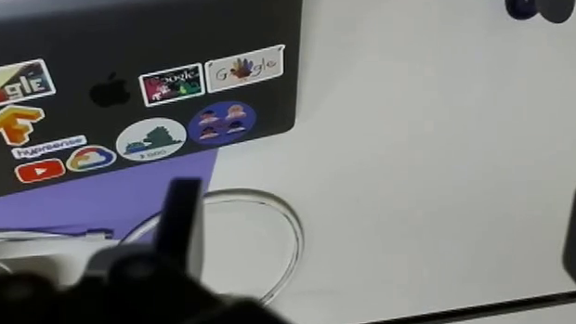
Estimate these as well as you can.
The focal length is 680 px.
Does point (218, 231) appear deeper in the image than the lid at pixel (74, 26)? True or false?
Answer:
true
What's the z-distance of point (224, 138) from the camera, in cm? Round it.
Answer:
The range from the camera to point (224, 138) is 60 cm.
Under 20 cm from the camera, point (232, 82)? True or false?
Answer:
false
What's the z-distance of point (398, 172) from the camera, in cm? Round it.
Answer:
Point (398, 172) sits 70 cm from the camera.
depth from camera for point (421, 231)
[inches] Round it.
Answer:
The z-distance from the camera to point (421, 231) is 29 in.
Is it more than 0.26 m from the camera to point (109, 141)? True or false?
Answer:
true
